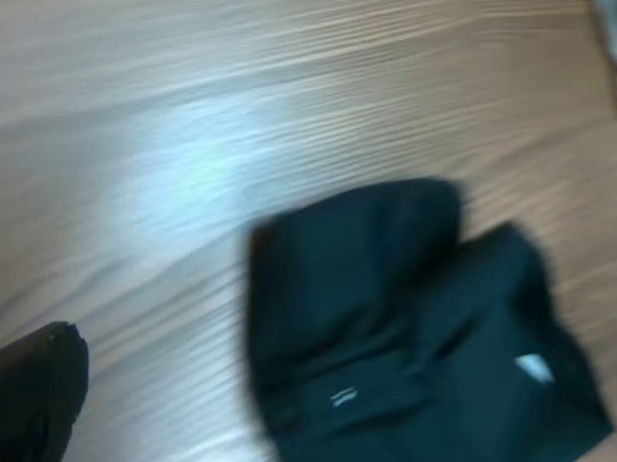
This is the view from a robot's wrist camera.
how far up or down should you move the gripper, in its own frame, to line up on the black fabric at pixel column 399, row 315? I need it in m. Down 0.168 metres
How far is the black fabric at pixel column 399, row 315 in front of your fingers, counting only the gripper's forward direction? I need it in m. 0.196 metres
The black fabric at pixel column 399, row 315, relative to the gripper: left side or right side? Right
